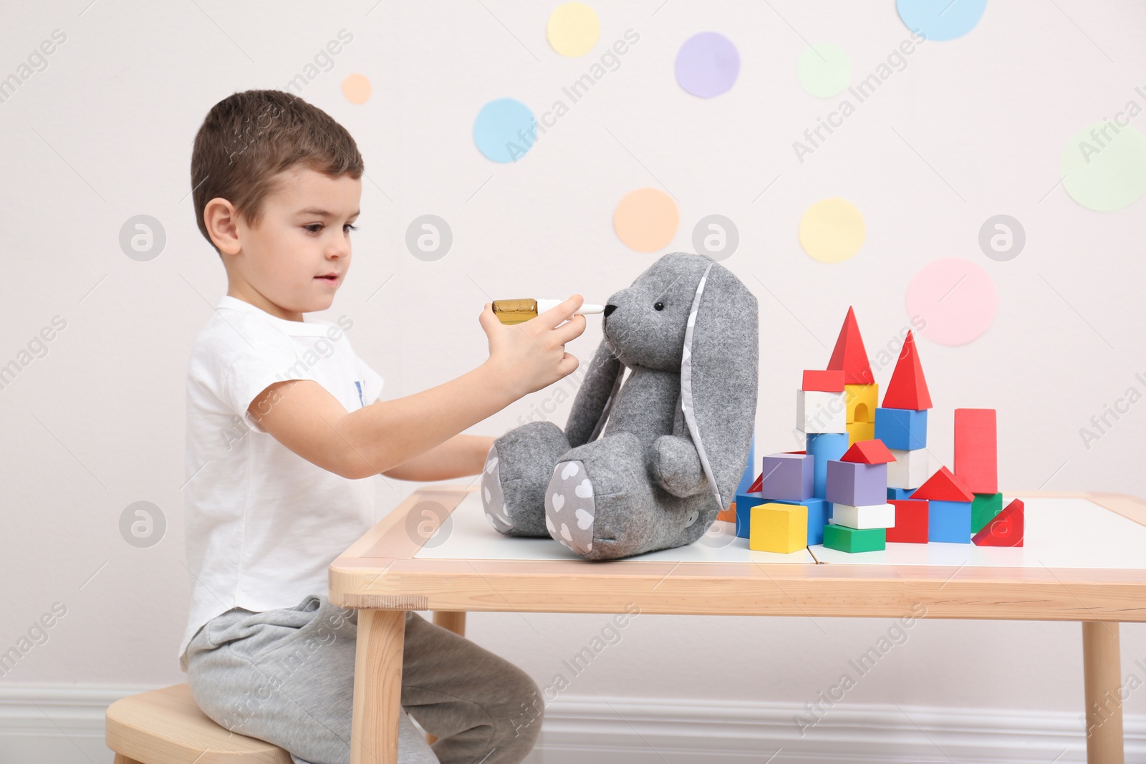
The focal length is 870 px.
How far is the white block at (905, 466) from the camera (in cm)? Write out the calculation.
Edges: (887, 473), (930, 473)
True span ≈ 3.9 cm
Span in pixels = 930 − 887 = 43 px
Depth = focal length × true span / span in pixels = 870 × 3.9 / 43 = 78.9 cm
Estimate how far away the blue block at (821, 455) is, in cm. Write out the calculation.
Edges: (825, 433), (825, 499)
True span ≈ 6.0 cm
Span in pixels = 499 − 433 = 66 px
Depth = focal length × true span / span in pixels = 870 × 6.0 / 66 = 79.1 cm
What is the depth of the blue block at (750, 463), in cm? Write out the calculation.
Edges: (754, 434), (735, 495)
True span ≈ 5.9 cm
Span in pixels = √((754 − 735)² + (495 − 434)²) = 64 px
Depth = focal length × true span / span in pixels = 870 × 5.9 / 64 = 80.2 cm
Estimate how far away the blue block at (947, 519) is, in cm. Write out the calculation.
Edges: (949, 501), (949, 542)
True span ≈ 3.7 cm
Span in pixels = 542 − 501 = 41 px
Depth = focal length × true span / span in pixels = 870 × 3.7 / 41 = 78.5 cm
